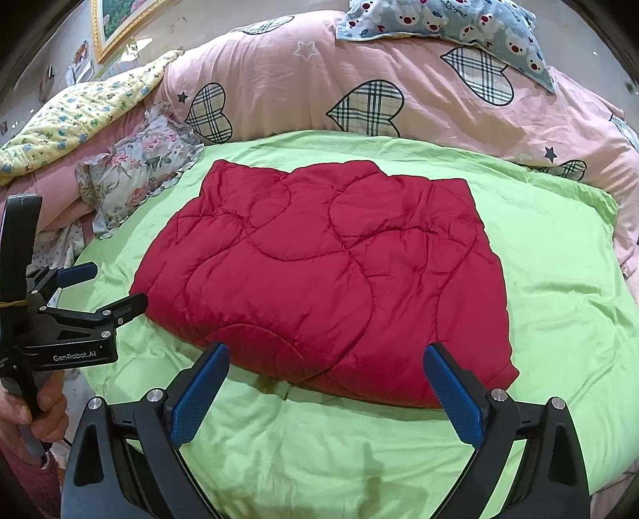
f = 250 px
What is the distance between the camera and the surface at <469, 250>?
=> It's 220 millimetres away.
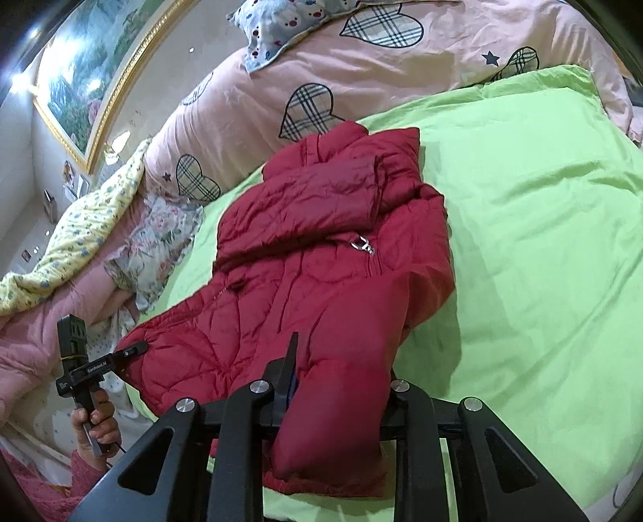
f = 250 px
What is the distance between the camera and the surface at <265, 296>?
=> It's 330 millimetres away.
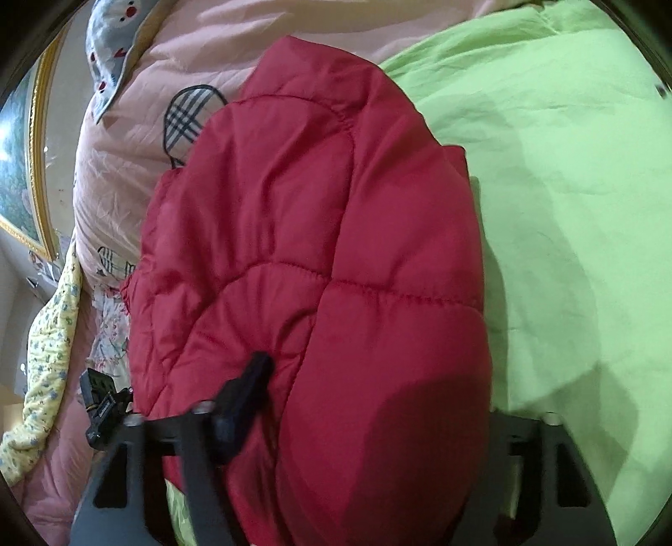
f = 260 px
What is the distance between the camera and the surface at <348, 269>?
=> It's 88 millimetres away.
